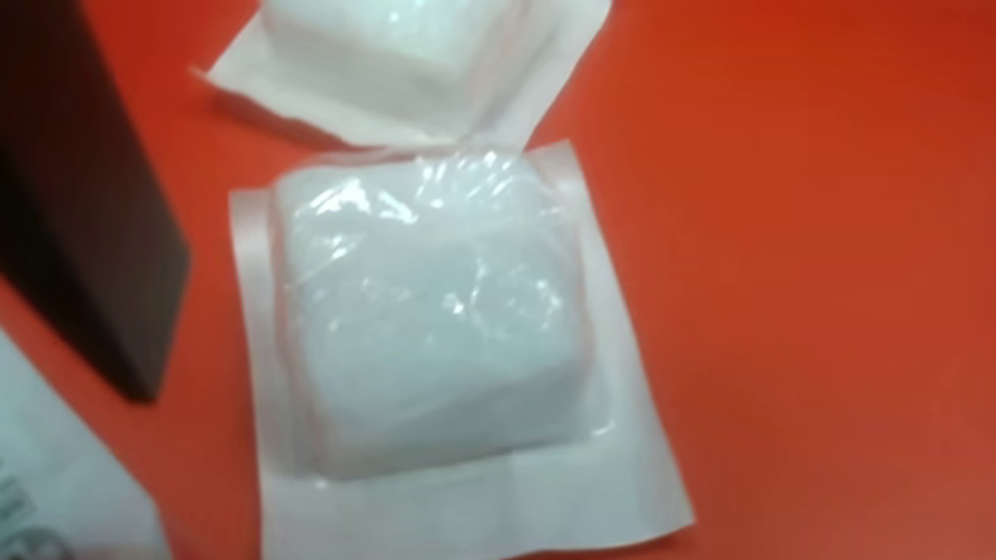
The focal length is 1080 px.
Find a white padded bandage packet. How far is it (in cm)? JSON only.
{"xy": [456, 413], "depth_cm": 17.7}
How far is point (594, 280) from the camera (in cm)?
20.7
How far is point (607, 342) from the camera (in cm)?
20.0
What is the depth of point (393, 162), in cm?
19.1
